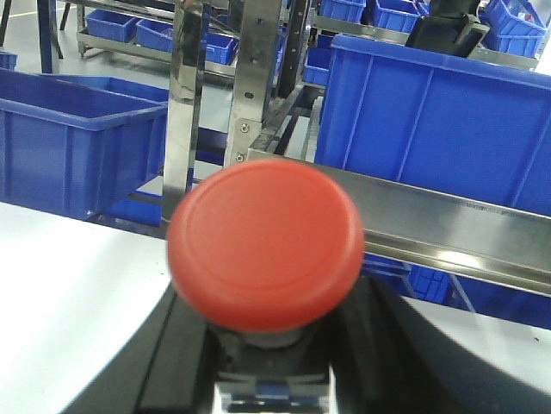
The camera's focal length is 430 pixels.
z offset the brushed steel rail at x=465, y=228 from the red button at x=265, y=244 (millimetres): 431
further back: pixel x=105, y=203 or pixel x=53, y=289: pixel x=105, y=203
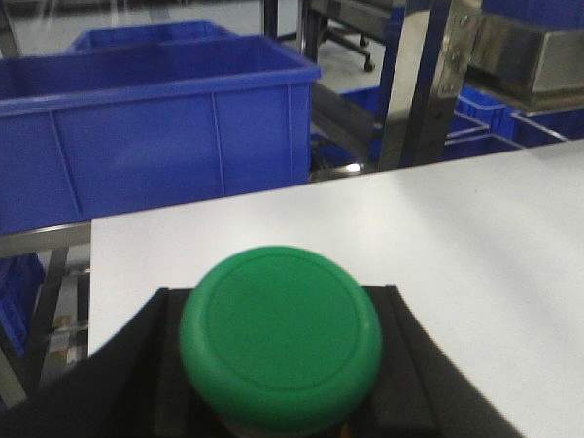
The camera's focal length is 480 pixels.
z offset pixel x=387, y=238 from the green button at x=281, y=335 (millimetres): 464
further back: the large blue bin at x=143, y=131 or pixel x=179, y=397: large blue bin at x=143, y=131
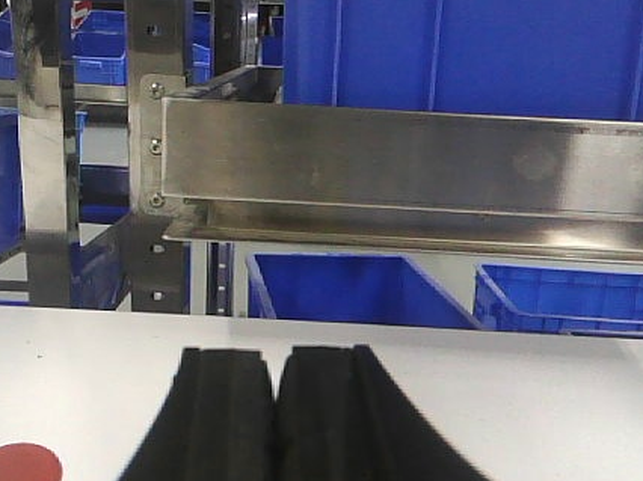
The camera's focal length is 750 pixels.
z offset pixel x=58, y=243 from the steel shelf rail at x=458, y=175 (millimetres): 122
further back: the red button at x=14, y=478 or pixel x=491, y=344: pixel x=491, y=344
